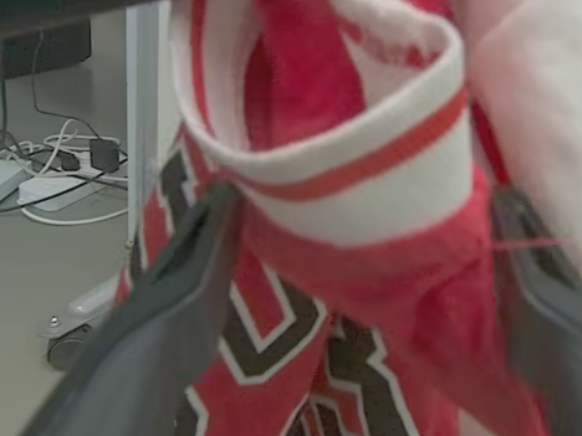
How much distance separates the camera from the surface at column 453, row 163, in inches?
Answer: 3.0 inches
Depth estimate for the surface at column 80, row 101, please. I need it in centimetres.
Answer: 178.0 centimetres
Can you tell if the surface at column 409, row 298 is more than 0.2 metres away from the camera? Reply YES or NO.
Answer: NO
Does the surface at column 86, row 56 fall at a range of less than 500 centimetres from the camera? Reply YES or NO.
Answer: YES
